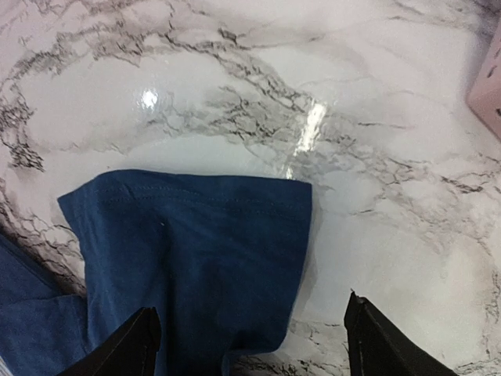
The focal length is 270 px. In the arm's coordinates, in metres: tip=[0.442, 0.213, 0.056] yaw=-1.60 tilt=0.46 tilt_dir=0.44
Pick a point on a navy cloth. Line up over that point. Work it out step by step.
Navy cloth: pixel (206, 250)
Going straight down, the gripper lands at: (265, 277)
Offset right in the image ≈ -0.032 m
Offset up in the image ≈ 0.014 m
Image right, in the arm's axes = (cos(yaw), sin(yaw)) = (cos(-1.60), sin(-1.60)) = (-0.029, -1.000)
Image up, in the arm's axes = (-sin(yaw), cos(yaw)) = (1.000, -0.029)
Move = offset right × image right + offset up × image up = -0.032 × (-0.029, -1.000) + 0.014 × (1.000, -0.029) = (0.015, 0.032) m
Target = tip + move = (0.442, 0.213) + (0.015, 0.032) = (0.457, 0.245) m
Length of the move = √(0.015² + 0.032²) = 0.035 m
Lined up already (within 0.02 m)? 0.035 ≥ 0.02, so no
